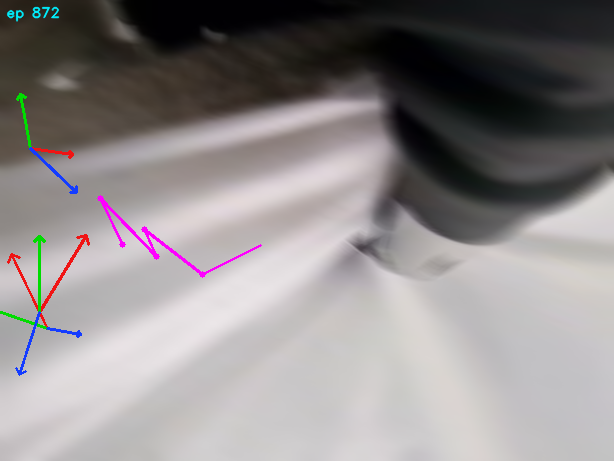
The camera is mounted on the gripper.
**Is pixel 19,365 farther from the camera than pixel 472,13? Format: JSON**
{"value": true}

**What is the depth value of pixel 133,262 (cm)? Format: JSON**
{"value_cm": 9.1}

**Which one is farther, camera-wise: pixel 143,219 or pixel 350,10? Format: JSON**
{"value": "pixel 143,219"}

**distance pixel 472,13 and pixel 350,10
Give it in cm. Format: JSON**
{"value_cm": 2.4}

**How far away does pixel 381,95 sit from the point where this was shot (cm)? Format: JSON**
{"value_cm": 7.8}

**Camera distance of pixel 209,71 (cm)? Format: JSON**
{"value_cm": 8.0}

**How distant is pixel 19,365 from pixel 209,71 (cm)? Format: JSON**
{"value_cm": 8.4}

